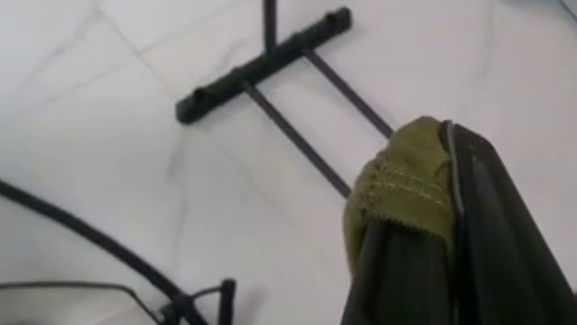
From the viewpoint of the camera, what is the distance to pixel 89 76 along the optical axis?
46.81 inches

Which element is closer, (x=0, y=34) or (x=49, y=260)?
(x=49, y=260)

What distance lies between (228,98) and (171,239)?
0.943ft

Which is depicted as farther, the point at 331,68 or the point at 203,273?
the point at 331,68

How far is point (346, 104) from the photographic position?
3.892 feet

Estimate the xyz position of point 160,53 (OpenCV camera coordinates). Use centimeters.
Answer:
(-24.2, -21.1, 122.0)

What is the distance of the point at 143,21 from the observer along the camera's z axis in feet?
4.12

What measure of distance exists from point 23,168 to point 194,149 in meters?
0.28

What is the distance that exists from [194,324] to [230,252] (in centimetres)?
12.8

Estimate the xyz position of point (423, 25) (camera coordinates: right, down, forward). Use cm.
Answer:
(29.4, -30.0, 129.0)

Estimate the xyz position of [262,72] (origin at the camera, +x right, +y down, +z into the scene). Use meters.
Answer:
(-0.048, -0.173, 1.180)

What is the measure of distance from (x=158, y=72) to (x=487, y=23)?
706 millimetres

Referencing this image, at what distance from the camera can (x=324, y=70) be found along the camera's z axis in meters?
1.21

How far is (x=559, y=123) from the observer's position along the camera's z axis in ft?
3.90

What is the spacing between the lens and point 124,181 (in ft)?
3.59

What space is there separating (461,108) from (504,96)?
4.21 inches

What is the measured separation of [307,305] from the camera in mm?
1002

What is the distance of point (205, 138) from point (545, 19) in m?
0.81

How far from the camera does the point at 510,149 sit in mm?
1149

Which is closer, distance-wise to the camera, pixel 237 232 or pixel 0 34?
pixel 237 232

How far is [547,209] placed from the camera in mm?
1094
